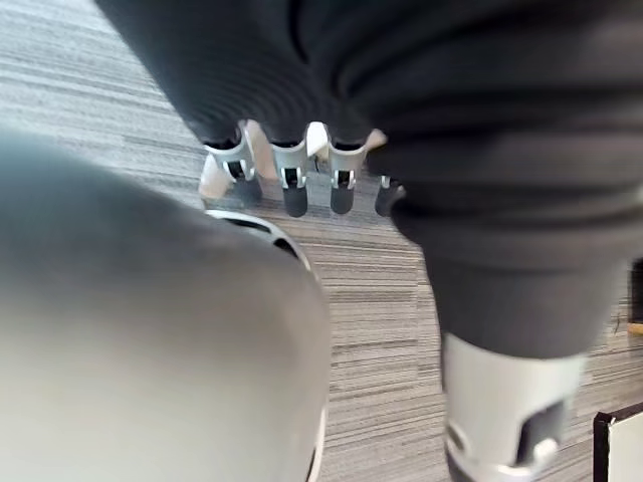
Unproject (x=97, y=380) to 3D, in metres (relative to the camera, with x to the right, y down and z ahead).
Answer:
(-0.072, 0.040, 0.094)

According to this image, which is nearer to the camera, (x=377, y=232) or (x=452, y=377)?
(x=452, y=377)

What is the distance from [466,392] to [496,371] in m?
0.012

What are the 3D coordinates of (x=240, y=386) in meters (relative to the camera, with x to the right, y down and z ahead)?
(-0.035, 0.053, 0.120)

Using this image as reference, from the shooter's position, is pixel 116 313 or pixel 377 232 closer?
pixel 116 313

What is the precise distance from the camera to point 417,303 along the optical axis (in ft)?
2.573

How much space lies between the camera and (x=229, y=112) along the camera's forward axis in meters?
0.094

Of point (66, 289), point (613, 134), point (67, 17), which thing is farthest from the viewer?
point (67, 17)

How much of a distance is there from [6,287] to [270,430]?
4.11 inches

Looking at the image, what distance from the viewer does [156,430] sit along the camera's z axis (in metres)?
0.100

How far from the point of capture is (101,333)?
0.099 m

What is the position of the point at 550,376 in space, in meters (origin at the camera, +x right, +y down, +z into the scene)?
(0.044, 0.025, 0.060)

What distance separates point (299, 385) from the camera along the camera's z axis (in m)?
0.144

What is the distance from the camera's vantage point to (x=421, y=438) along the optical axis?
0.792 metres

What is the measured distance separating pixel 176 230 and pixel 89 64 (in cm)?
55.5

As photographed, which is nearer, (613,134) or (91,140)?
(613,134)

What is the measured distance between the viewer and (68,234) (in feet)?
0.338

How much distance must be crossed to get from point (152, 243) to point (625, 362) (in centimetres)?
152.2

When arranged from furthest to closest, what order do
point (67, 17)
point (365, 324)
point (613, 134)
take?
point (365, 324) > point (67, 17) > point (613, 134)

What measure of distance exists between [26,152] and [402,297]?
0.733 metres

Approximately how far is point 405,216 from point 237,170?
0.144 meters

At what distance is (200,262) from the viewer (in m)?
0.126

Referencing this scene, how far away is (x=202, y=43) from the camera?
64 millimetres
